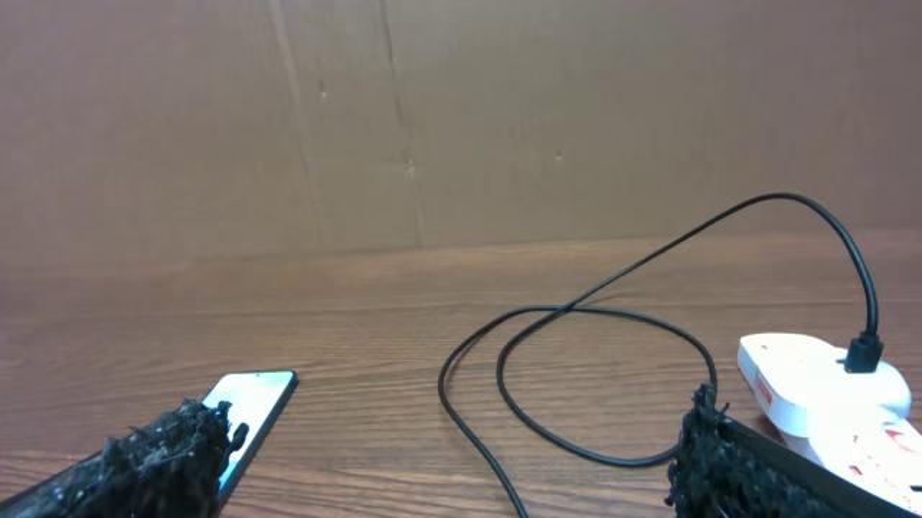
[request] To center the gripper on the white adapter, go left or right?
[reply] Right!
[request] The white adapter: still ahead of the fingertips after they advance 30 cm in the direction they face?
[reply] no
